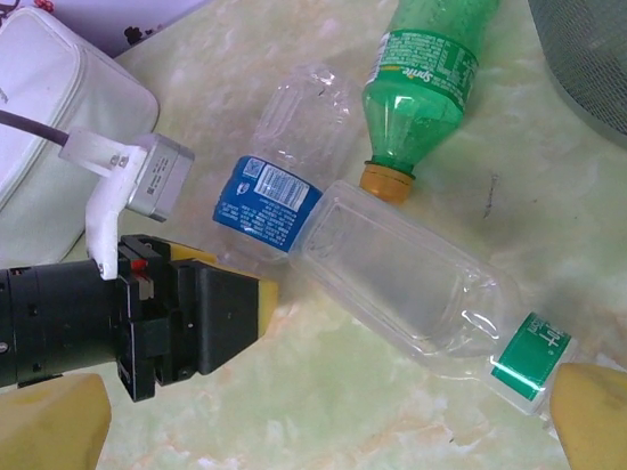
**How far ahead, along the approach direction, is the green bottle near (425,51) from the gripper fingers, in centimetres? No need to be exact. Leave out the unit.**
19

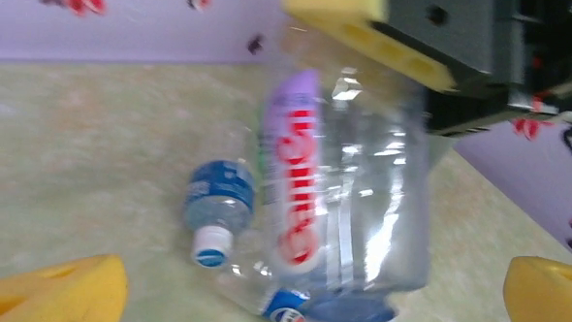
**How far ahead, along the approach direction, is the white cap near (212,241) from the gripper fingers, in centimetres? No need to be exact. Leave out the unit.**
16

